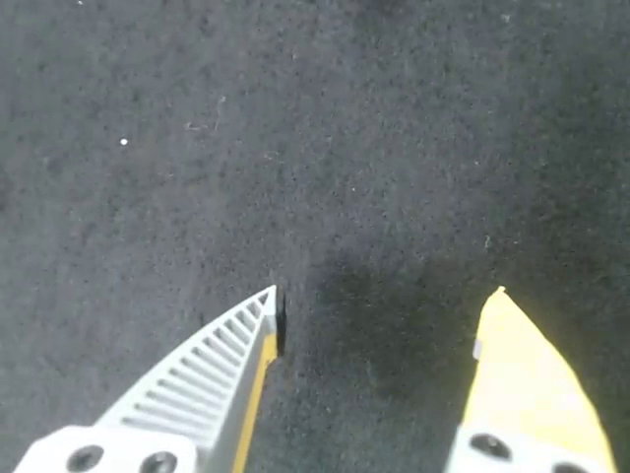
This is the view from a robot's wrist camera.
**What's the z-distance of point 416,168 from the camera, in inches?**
5.8 inches

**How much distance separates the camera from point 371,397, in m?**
0.146 meters

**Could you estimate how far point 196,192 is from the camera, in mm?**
151 millimeters

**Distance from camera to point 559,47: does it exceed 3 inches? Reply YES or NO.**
YES

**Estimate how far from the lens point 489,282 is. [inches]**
5.7 inches

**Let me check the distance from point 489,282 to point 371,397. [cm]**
5.4 centimeters

